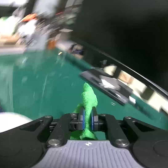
### Give the depth of the cloth located at (89, 99) relative to the camera.
about 15.1cm

### Need the farther of the point at (65, 128) and the point at (2, 49) from the camera.
the point at (2, 49)

### Distance of the point at (91, 121) from the lens?
about 10.8cm

### What is the distance between the camera and the point at (47, 112)?
about 25.4cm

### Less than 20cm from the camera: is that where the point at (148, 49) is? (Y/N)
N

### how far away is the point at (71, 102) from the camera in this shot
about 31.8cm

